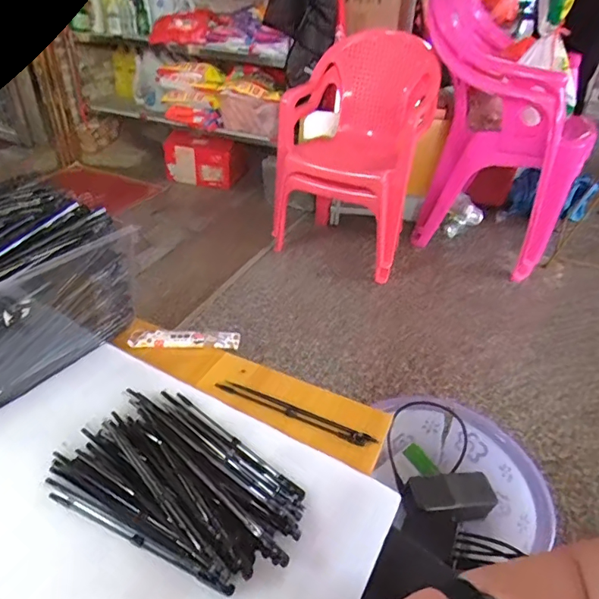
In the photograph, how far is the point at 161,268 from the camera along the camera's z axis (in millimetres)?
1653

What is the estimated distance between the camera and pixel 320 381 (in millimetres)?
1233

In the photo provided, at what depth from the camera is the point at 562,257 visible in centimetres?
186.1

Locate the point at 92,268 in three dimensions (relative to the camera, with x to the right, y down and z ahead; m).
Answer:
(-0.232, -0.034, 0.513)

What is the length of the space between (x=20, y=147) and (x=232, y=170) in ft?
3.596

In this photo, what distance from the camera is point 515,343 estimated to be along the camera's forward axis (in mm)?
1367

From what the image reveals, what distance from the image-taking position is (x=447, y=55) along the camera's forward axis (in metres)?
1.573

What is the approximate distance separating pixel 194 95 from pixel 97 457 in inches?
77.94

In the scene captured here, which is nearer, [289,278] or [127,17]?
[289,278]

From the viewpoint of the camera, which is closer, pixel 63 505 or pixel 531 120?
pixel 63 505

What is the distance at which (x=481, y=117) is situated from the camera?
167.3 centimetres

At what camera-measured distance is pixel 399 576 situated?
0.410m

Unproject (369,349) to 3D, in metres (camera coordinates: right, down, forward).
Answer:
(0.206, 0.146, 1.348)

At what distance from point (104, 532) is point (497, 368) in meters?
1.166

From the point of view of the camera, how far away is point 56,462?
1.351 ft

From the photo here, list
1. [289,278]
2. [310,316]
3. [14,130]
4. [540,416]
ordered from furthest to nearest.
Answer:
1. [14,130]
2. [289,278]
3. [310,316]
4. [540,416]

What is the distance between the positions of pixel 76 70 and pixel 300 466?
259.1 cm

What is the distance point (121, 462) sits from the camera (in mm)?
407

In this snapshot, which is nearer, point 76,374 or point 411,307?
point 76,374

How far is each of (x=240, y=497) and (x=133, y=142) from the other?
2.502m

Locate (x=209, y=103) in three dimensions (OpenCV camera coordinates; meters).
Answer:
(-0.400, -0.872, 2.044)

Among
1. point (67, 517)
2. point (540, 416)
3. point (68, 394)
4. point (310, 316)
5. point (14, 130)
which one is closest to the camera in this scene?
point (67, 517)

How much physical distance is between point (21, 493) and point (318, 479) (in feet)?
0.833
